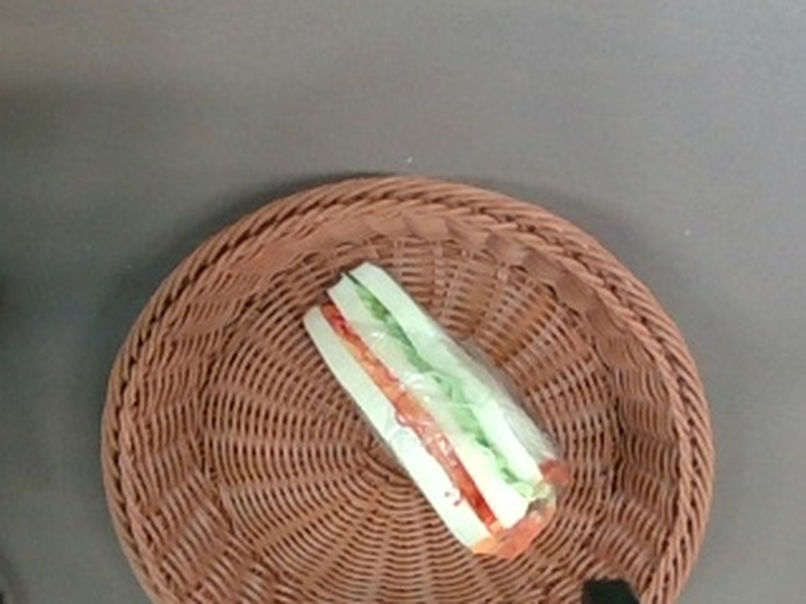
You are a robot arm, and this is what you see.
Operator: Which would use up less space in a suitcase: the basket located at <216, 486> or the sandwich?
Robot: the sandwich
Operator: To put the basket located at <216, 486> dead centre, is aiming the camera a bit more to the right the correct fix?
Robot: no
